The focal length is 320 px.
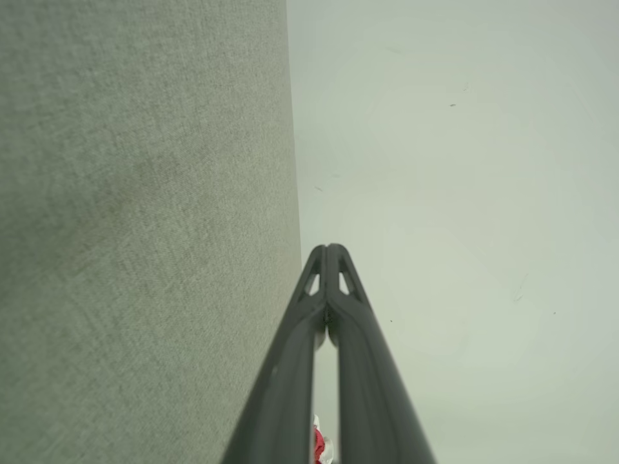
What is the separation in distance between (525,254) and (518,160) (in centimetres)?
14.3

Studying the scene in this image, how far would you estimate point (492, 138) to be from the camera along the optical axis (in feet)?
1.35

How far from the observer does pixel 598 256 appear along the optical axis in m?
0.44

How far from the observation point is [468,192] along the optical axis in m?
0.44

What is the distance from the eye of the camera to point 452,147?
0.42m

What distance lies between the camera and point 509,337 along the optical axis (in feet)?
1.64

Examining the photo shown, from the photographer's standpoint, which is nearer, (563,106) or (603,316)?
(563,106)

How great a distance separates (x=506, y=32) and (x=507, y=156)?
155 millimetres

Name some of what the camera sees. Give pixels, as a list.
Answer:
- red garment [318, 445]

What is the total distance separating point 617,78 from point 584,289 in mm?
301

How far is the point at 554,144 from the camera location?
1.323 feet

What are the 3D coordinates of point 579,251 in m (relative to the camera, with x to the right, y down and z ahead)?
(0.404, 0.029, 0.440)

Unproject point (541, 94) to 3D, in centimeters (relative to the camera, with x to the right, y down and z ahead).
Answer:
(30.0, -18.0, 39.1)

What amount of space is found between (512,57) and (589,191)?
218 mm

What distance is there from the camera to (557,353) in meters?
0.49

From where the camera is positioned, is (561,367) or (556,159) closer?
(556,159)

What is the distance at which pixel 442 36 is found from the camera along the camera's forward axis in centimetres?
39.7
